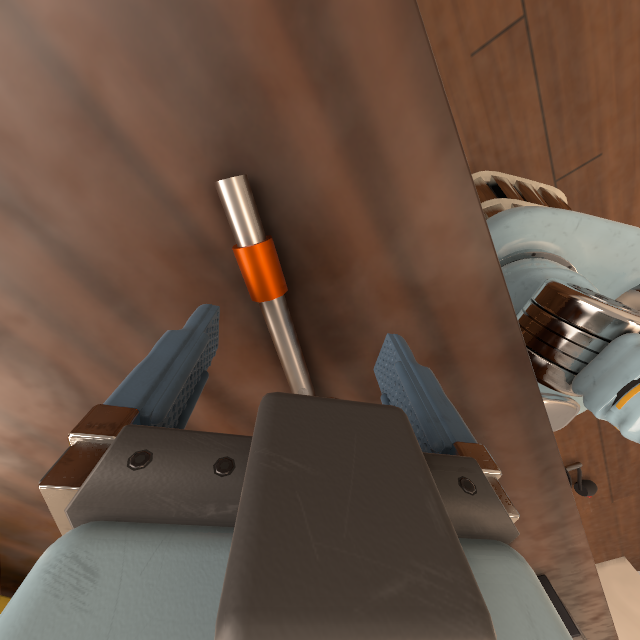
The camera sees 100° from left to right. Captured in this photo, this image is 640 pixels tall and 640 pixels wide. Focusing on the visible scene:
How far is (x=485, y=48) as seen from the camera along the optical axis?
2.292 ft

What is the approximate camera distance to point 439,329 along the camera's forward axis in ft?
0.597

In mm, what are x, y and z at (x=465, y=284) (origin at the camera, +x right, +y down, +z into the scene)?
(90, -22, 167)

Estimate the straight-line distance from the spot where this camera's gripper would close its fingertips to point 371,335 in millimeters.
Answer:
51

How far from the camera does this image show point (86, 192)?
0.434ft

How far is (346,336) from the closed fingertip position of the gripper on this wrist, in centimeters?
3.6

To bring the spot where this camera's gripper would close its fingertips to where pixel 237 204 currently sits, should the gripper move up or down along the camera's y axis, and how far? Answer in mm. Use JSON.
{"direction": "up", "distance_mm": 65}

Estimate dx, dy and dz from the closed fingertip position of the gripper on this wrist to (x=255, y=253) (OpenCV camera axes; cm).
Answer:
(-2.2, -4.5, -2.5)

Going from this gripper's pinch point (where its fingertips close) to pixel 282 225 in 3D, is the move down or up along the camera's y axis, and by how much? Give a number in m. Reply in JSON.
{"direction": "up", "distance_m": 0.063}

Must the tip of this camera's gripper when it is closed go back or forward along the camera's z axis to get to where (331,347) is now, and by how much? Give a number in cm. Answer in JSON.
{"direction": "forward", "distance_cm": 2.7}

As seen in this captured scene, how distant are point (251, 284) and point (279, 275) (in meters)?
0.016

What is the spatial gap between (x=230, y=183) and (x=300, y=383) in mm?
122

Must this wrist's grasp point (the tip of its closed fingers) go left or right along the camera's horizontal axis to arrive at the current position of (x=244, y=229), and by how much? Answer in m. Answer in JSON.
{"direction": "left", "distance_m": 0.026}

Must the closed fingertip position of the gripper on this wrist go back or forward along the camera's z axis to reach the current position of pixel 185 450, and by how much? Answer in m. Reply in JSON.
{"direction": "back", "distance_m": 0.096}

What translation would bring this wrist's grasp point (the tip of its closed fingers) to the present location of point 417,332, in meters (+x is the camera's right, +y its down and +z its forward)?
(0.076, -0.003, 0.025)

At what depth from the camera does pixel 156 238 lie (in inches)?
5.69

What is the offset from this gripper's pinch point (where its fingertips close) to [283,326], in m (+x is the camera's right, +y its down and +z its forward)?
(-0.011, -0.008, 0.000)

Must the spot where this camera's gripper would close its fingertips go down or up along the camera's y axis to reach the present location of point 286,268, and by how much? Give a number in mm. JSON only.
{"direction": "up", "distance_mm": 42}

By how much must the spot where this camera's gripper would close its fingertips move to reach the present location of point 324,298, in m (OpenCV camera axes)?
(0.013, -0.025, 0.009)
